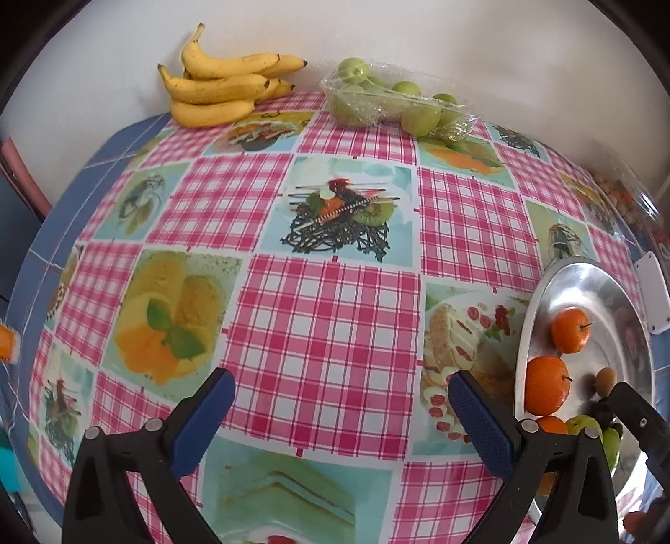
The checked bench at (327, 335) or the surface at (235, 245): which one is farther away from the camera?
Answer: the surface at (235, 245)
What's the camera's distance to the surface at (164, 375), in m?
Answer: 0.145 metres
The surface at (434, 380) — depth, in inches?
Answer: 5.8 inches
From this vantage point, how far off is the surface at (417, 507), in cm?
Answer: 11.1 centimetres
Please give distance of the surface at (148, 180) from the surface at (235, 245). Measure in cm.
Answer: 19.7 centimetres
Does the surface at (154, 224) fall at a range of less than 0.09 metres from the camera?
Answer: no
